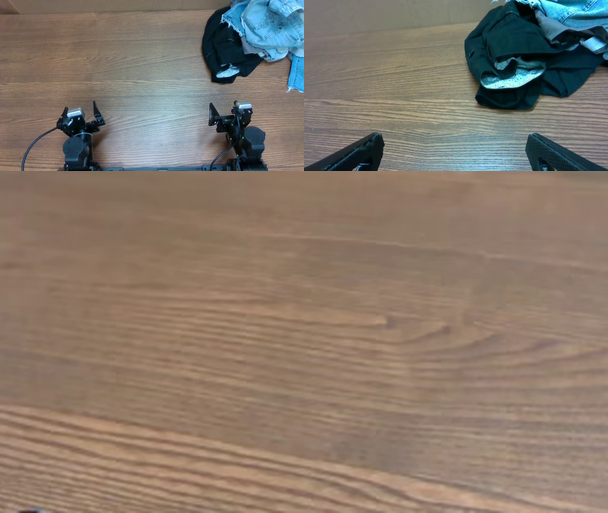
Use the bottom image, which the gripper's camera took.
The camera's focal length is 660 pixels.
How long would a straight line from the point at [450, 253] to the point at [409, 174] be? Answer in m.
Approximately 0.137 meters.
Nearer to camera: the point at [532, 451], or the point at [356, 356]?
The point at [532, 451].
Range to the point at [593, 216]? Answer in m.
Approximately 0.499 meters.
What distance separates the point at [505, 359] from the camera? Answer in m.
Approximately 0.371 meters.
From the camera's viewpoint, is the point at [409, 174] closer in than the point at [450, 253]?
Nope.
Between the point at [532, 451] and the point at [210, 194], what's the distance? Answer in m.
Approximately 0.353 meters.
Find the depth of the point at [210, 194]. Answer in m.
Approximately 0.557 meters.
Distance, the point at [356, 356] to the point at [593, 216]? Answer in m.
Approximately 0.255 meters.
